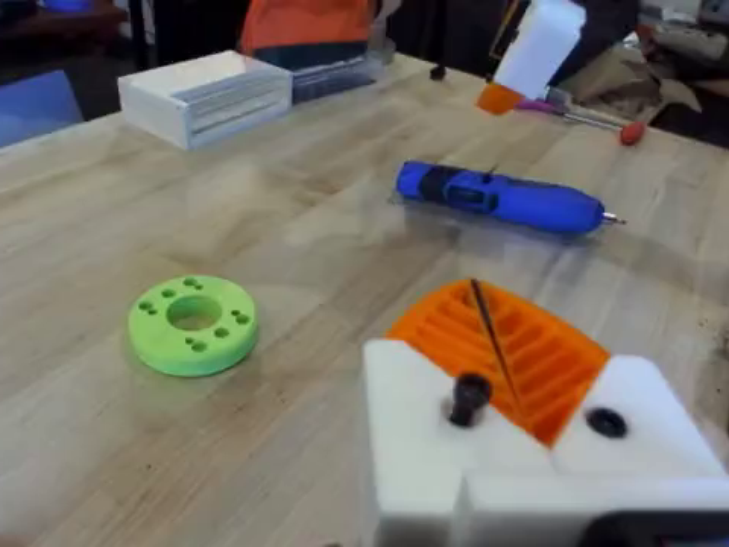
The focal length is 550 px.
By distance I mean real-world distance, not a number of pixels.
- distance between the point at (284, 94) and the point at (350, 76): 14 centimetres.
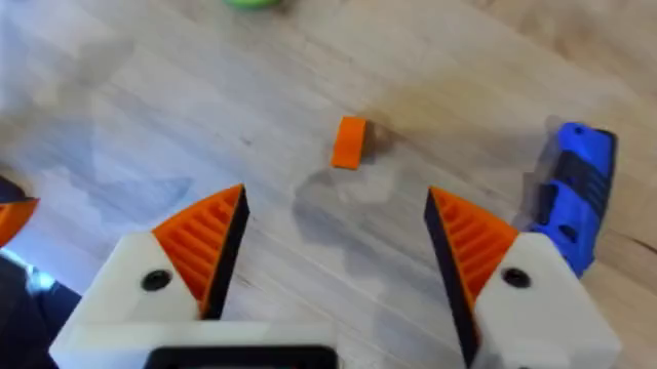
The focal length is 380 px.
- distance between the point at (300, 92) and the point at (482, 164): 18 centimetres.
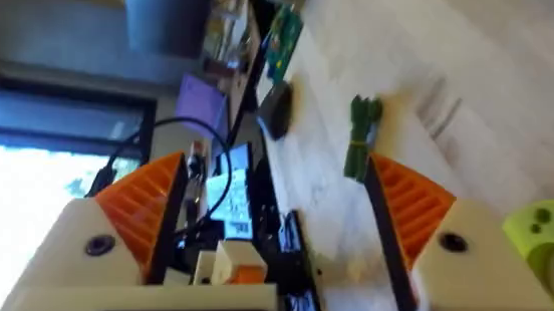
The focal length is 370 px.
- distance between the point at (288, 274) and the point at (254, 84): 109 centimetres.
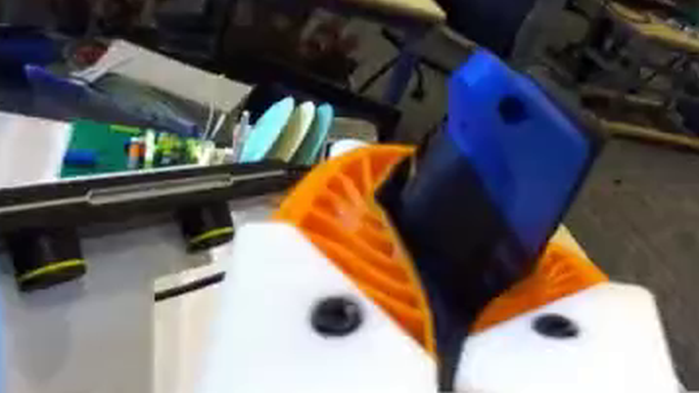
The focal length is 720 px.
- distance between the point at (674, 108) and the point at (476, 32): 239 centimetres.
